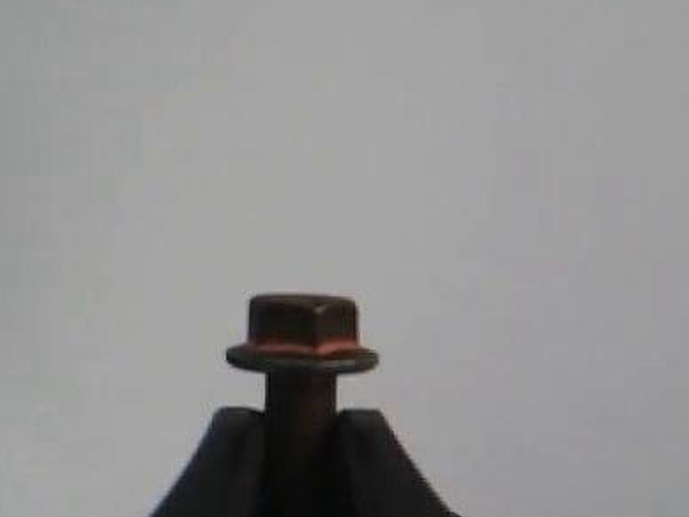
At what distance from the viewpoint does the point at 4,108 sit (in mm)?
652

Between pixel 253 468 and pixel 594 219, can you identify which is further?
pixel 594 219

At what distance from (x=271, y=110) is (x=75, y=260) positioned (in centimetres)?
19.5

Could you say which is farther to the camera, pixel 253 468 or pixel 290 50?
pixel 290 50

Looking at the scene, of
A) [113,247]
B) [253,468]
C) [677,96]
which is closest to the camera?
[253,468]

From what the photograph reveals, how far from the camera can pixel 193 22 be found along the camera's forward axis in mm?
623

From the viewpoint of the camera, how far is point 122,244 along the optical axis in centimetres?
66.0

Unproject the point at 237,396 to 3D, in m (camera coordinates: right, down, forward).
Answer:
(-0.082, 0.106, 0.672)

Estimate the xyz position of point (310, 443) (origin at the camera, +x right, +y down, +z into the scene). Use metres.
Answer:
(-0.004, 0.023, 0.110)

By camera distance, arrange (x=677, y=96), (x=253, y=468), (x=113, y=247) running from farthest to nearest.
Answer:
(x=113, y=247) > (x=677, y=96) > (x=253, y=468)

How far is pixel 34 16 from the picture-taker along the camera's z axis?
63.7 centimetres

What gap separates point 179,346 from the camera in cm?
67.1

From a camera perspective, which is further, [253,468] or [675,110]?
[675,110]

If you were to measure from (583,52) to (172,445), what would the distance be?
0.421 metres

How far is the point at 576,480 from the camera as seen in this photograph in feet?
2.119

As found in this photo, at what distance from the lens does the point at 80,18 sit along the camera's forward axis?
633mm

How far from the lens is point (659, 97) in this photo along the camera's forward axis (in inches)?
23.08

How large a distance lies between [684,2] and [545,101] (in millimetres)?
103

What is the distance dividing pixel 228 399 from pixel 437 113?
26.8 cm

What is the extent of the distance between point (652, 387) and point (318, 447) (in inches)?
22.12

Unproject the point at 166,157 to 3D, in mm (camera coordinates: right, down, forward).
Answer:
(-133, -75, 643)

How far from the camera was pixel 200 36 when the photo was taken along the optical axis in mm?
623

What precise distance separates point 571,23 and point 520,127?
0.245 ft
